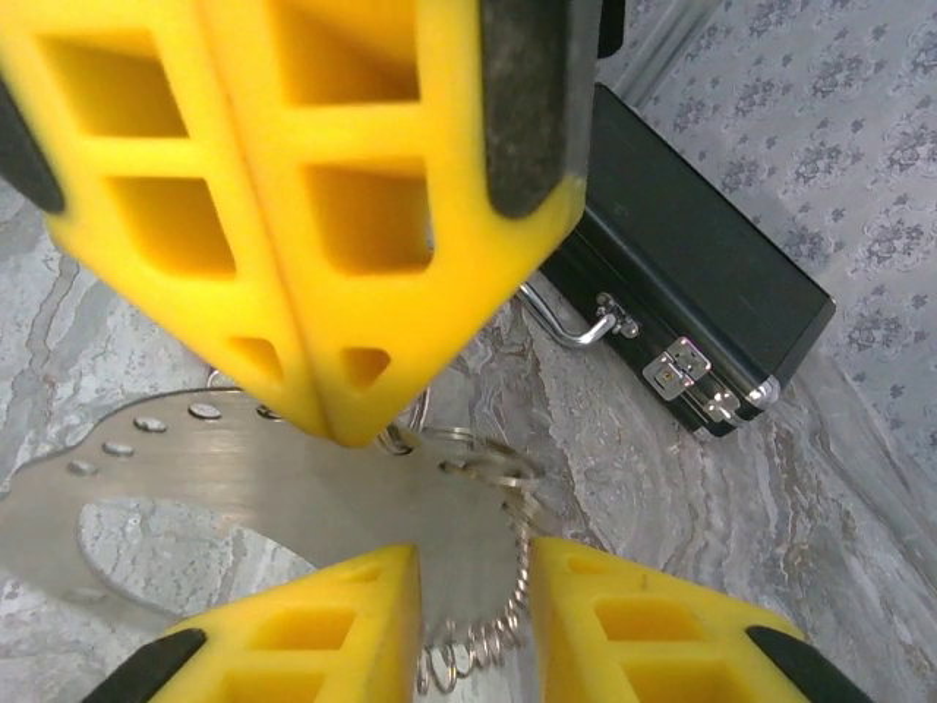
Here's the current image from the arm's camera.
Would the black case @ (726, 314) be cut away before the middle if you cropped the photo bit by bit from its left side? no
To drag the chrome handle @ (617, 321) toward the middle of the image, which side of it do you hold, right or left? left
